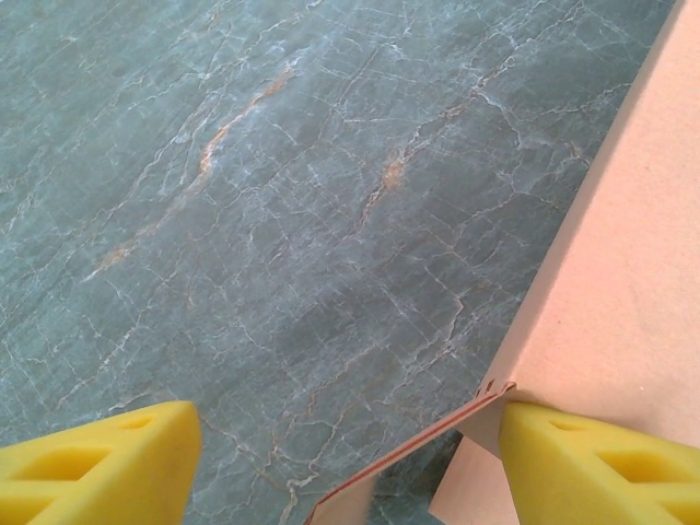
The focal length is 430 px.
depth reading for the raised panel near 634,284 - 0.096 m.
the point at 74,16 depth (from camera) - 0.343 m.
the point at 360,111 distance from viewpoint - 0.237 m.
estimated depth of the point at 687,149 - 0.099 m.
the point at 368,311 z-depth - 0.197 m.
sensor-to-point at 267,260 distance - 0.220 m.
